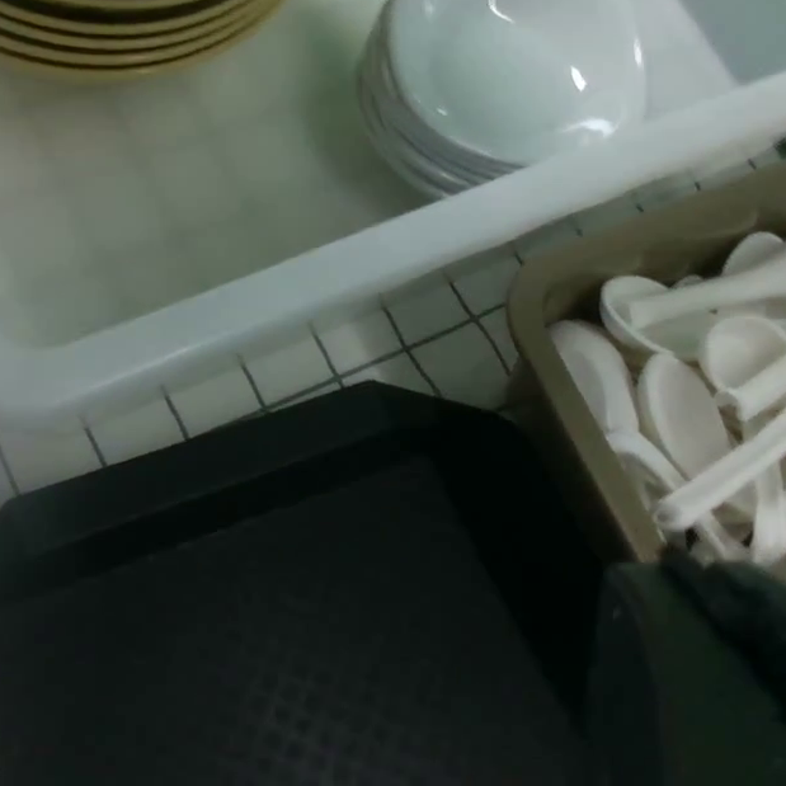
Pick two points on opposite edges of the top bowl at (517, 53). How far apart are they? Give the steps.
Physical span ≈ 12.5 cm
Opposite edges: (389, 52), (641, 52)
Span in pixels = 641 − 389 = 252 px
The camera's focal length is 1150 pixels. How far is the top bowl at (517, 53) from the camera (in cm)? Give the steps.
Distance from the camera = focal length × physical span ÷ span in pixels = 1150 × 12.5 ÷ 252 = 57.0 cm
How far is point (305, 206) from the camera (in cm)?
58.6
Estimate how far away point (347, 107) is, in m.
0.615
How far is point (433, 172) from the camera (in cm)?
55.0
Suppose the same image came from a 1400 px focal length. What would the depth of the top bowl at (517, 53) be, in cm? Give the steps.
Distance from the camera = focal length × physical span ÷ span in pixels = 1400 × 12.5 ÷ 252 = 69.4 cm
